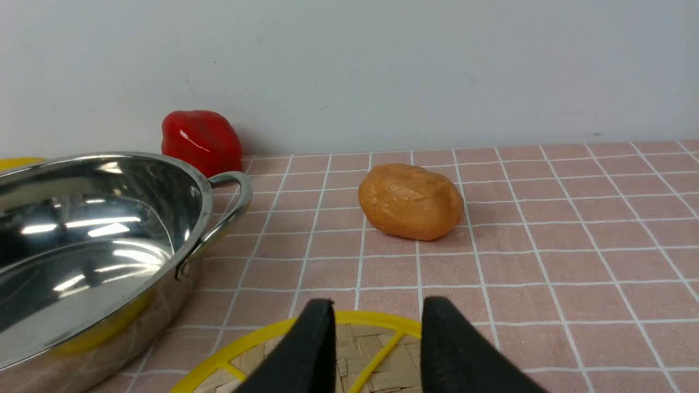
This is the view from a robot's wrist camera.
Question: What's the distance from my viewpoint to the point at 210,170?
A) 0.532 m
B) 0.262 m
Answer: A)

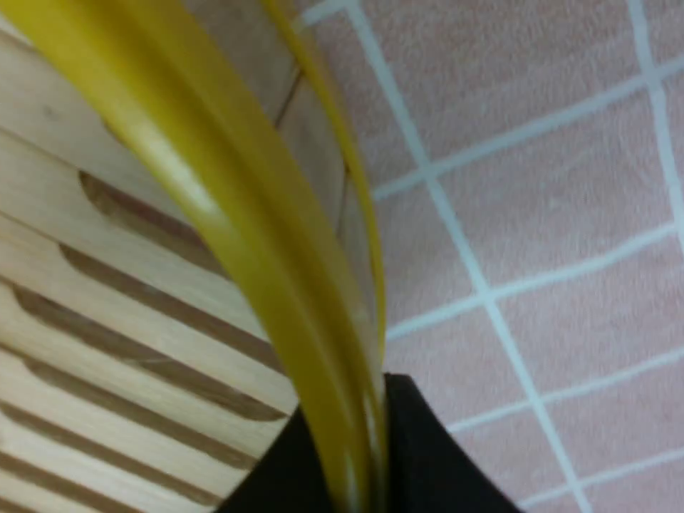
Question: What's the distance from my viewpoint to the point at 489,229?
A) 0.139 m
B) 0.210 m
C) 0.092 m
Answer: A)

